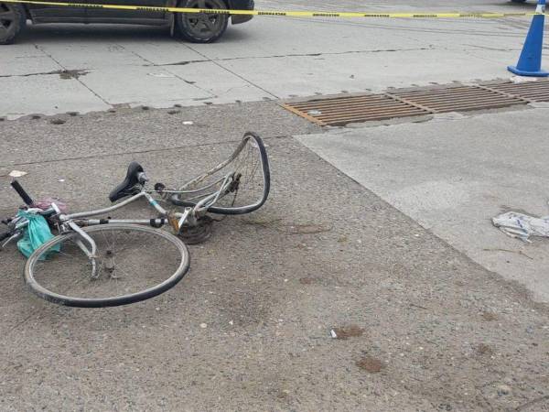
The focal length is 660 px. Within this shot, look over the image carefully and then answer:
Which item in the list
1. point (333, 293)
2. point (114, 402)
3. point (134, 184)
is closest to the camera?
point (114, 402)

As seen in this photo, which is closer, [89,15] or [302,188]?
[302,188]

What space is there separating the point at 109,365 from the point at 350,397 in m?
1.18

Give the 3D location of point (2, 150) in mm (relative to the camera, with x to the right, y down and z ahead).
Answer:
(-2449, -498, 5895)

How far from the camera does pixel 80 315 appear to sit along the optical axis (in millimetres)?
3580

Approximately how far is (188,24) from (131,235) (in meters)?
6.78

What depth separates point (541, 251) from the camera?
15.0 feet

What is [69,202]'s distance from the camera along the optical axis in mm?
4910

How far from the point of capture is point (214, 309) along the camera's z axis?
371 cm

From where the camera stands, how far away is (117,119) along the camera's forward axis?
6.88 metres

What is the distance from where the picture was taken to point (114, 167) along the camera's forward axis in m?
5.66

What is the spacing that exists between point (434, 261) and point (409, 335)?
36.4 inches

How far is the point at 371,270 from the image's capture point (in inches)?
166

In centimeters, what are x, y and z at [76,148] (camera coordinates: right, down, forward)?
(-182, -53, 603)

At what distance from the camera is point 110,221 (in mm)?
4148

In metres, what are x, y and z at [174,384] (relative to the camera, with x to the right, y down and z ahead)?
(-0.48, 0.85, 3.12)

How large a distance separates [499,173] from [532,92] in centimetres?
354

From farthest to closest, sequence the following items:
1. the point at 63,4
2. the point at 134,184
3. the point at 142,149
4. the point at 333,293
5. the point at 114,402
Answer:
1. the point at 63,4
2. the point at 142,149
3. the point at 134,184
4. the point at 333,293
5. the point at 114,402

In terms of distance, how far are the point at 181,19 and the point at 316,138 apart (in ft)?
15.6

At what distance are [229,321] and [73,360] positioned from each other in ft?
2.75

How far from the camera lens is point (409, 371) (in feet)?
10.8

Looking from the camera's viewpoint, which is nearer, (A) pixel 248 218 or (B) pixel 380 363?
(B) pixel 380 363

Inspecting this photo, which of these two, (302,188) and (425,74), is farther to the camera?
(425,74)
